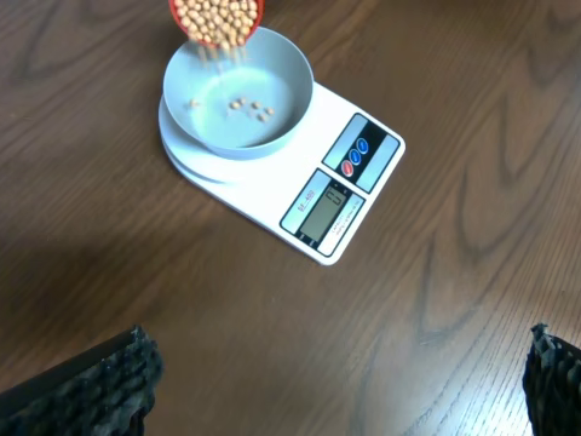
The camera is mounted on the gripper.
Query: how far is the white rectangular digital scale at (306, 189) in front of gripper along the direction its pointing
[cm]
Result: 26.8 cm
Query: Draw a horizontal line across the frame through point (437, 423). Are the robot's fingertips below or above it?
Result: above
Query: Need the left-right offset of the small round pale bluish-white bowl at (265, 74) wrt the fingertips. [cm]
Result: 7.5 cm to the left
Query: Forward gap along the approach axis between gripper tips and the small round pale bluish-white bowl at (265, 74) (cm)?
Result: 31.8 cm
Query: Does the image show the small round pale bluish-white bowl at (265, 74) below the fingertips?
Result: no
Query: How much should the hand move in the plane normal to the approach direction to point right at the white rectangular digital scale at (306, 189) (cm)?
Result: 3.6 cm to the left / 6.4 cm down
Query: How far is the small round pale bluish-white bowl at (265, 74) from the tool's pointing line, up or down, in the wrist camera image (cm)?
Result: 3.2 cm up
